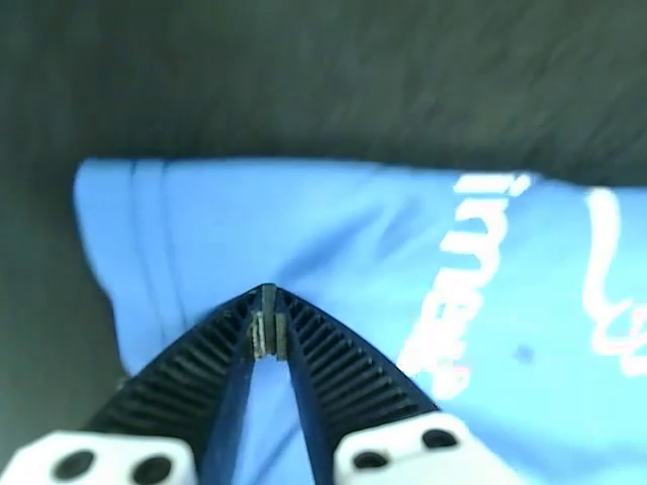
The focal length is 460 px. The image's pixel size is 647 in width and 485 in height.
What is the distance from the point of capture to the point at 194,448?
3.08 inches

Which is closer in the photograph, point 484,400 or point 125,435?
point 125,435

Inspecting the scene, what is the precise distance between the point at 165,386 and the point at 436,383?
3.36 inches

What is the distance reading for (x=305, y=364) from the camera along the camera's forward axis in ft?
0.327

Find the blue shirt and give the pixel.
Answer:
(335,244)

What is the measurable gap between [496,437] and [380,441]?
94 mm

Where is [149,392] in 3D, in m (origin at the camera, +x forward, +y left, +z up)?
(0.088, 0.031, -0.030)

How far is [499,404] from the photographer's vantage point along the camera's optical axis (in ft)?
0.479

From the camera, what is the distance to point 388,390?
0.091 m

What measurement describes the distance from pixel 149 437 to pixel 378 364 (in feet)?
0.153

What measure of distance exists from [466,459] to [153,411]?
0.054 m

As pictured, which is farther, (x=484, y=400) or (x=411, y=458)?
(x=484, y=400)

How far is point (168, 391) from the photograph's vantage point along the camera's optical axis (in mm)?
89

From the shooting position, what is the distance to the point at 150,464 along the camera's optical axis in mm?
72

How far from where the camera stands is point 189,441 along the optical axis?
7.9cm

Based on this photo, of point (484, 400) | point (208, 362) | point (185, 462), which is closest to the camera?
point (185, 462)

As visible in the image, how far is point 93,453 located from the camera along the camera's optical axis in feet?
0.236

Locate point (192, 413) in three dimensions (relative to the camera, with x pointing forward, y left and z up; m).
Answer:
(0.085, 0.022, -0.033)
